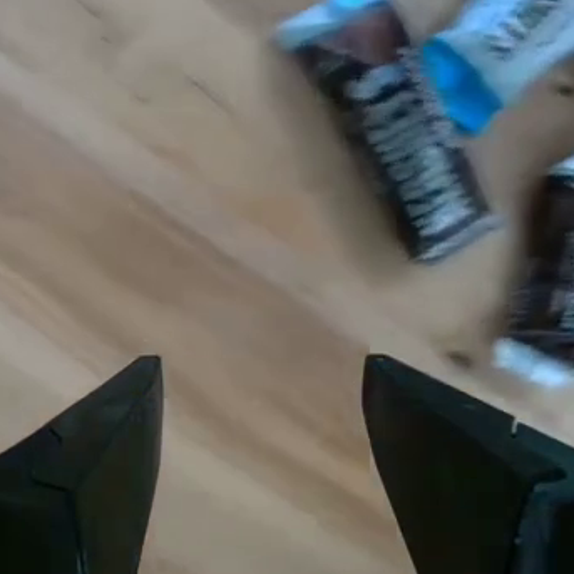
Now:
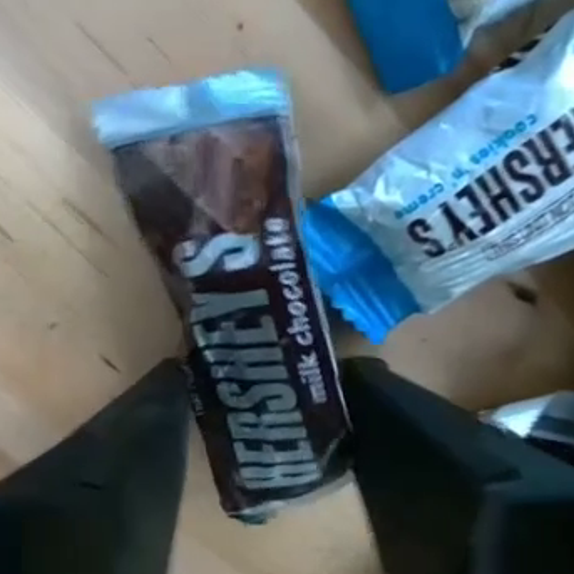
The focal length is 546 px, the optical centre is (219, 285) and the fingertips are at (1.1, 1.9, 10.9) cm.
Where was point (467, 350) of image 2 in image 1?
[535, 134]
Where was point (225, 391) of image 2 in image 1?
[393, 170]
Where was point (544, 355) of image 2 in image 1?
out of view
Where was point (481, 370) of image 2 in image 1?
[548, 143]
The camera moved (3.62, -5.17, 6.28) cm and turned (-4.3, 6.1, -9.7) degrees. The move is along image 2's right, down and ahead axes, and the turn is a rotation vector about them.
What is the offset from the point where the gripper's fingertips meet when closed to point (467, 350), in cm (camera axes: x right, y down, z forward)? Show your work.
Same point in image 1: (535, 134)
Lens distortion: small
Without the rotation = (535, 134) rotated by (4.3, -6.1, 9.7) degrees = (490, 148)
Shift in y = 148 - 350 = -202 px
Pixels from centre = 148 - 285 = -137 px
Depth = (focal length * move down - pixels from centre * move ahead) / shift = (546 * (-5.17) - (-137) * 6.28) / (-202) = (-2822.82 - (-860.36)) / (-202) = -1962.46 / (-202) = 9.7 cm
Right of the camera = (x - centre x) * depth / focal length = (467 - 219) * 9.7 / 546 = 4.4 cm
Down from the camera = (y - centre y) * depth / focal length = (350 - 285) * 9.7 / 546 = 1.2 cm
Offset = (right, down, depth) - fingertips = (4.4, 1.2, 9.7) - (1.1, 1.9, 10.9) = (3.3, -0.7, -1.2) cm
Between the fingers? maybe
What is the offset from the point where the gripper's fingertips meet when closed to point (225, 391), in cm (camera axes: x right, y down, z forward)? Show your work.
Same point in image 1: (393, 170)
Lens distortion: small
Without the rotation = (393, 170) rotated by (4.3, -6.1, 9.7) degrees = (353, 157)
Shift in y = 157 - 391 = -234 px
Pixels from centre = 157 - 285 = -128 px
Depth = (focal length * move down - pixels from centre * move ahead) / shift = (546 * (-5.17) - (-128) * 6.28) / (-234) = (-2822.82 - (-803.84)) / (-234) = -2018.98 / (-234) = 8.6 cm
Right of the camera = (x - centre x) * depth / focal length = (225 - 219) * 8.6 / 546 = 0.1 cm
Down from the camera = (y - centre y) * depth / focal length = (391 - 285) * 8.6 / 546 = 1.7 cm
Offset = (right, down, depth) - fingertips = (0.1, 1.7, 8.6) - (1.1, 1.9, 10.9) = (-1.0, -0.2, -2.3) cm
Between the fingers? yes
